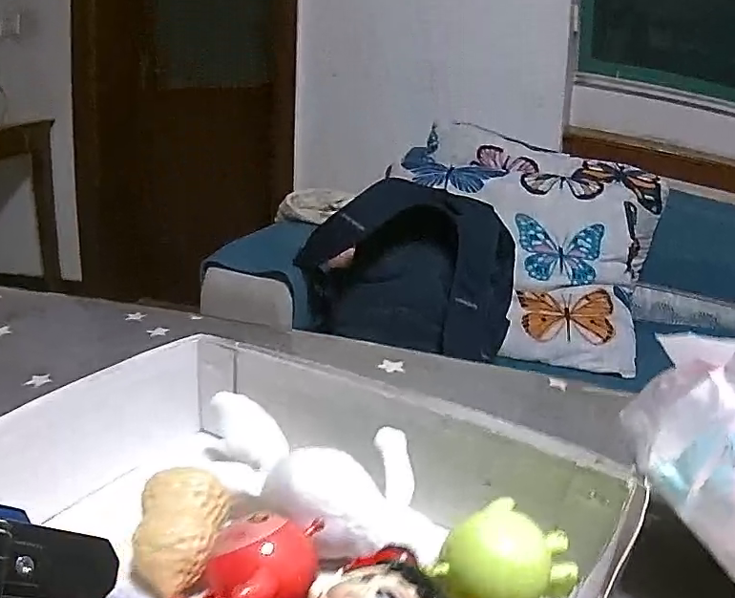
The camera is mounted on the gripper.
| nearer item, the surface at (646,324) vs the surface at (259,462) | The surface at (259,462) |
| the surface at (252,282) camera range | 1.35 meters |
| range offset the surface at (202,230) behind the surface at (466,226) | 1.25 meters |
| farther of the surface at (489,56) and the surface at (377,241) | The surface at (489,56) |
